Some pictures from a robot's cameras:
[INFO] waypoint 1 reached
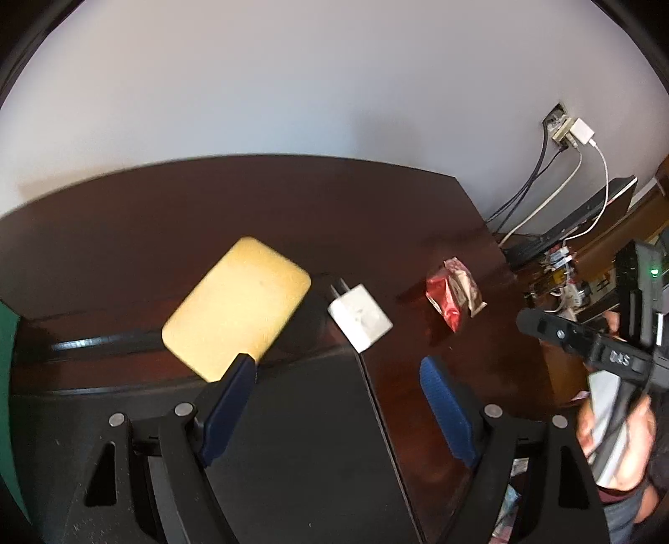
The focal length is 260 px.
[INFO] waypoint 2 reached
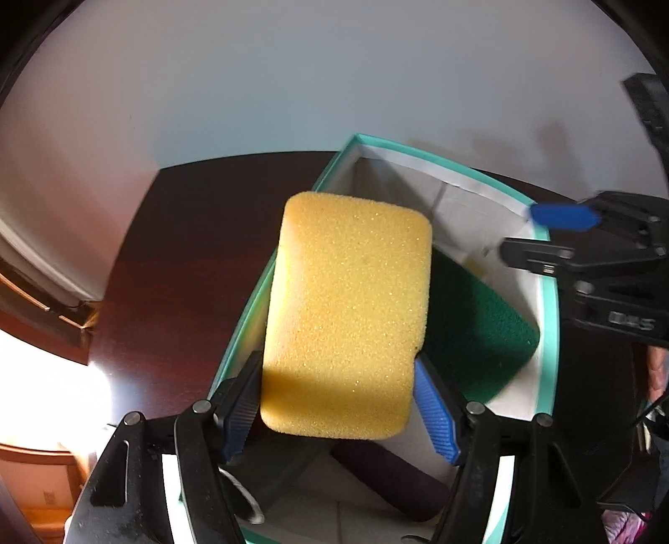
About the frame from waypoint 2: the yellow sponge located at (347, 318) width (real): 7.0 centimeters.
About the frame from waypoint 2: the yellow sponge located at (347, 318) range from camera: 10.9 centimeters.
